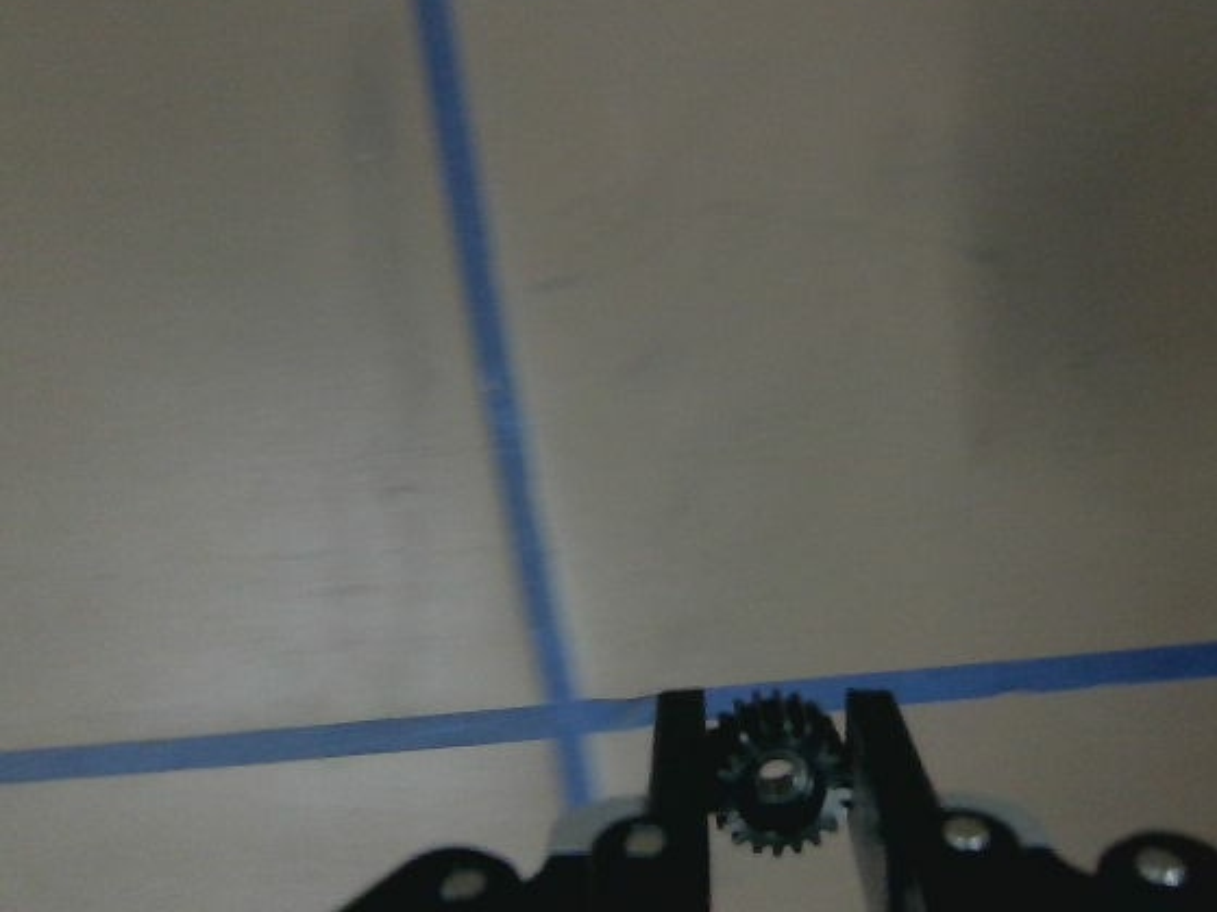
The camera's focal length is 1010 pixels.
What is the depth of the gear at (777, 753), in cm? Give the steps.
True size ≈ 2.1 cm
Edge pixels: (772, 698), (787, 847)
Size in pixels = √((787 - 772)² + (847 - 698)²) = 150 px
Distance from the camera = focal length × true size / size in pixels = 1010 × 2.1 / 150 = 14.1 cm
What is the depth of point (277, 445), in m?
0.281
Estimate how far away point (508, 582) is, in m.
0.283
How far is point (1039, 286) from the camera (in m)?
0.266
